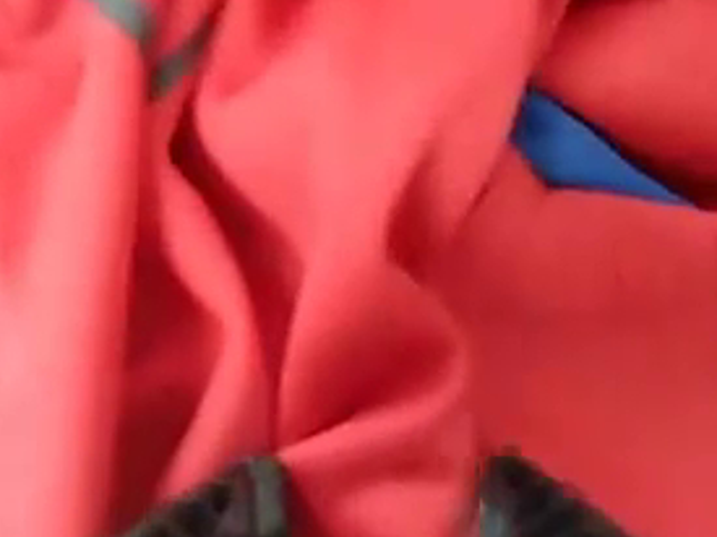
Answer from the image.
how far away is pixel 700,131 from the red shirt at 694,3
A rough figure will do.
15 mm

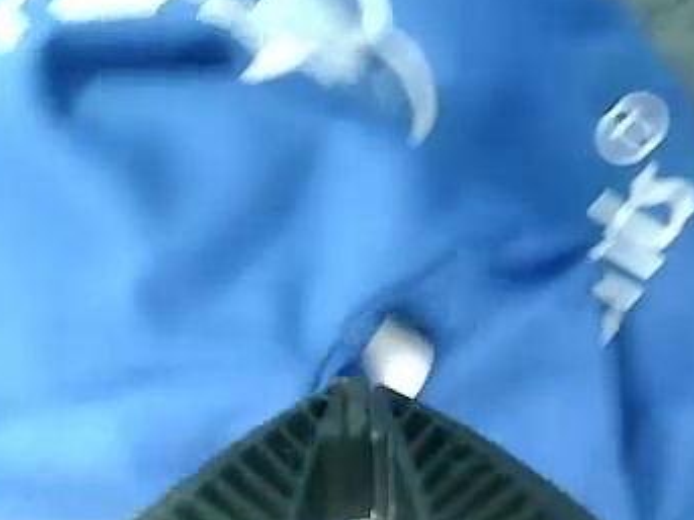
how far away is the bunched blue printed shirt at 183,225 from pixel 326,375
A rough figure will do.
34 mm

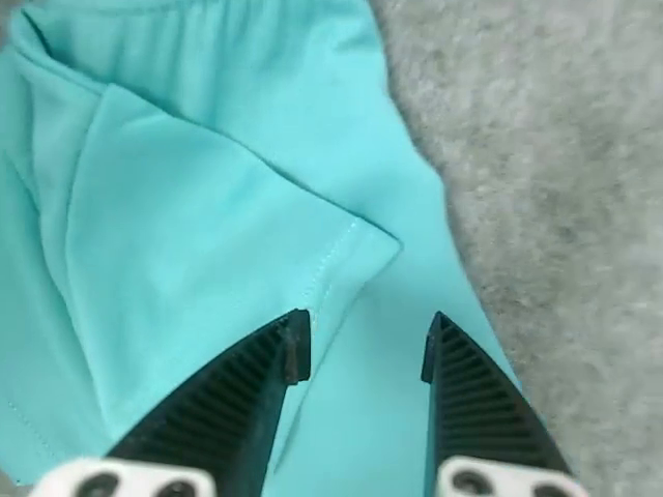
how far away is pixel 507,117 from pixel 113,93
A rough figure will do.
125 mm

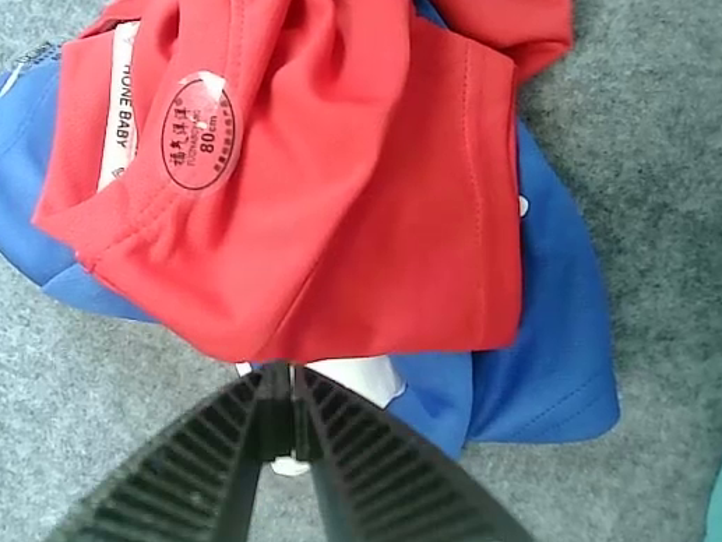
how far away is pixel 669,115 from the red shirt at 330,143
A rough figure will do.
159 mm

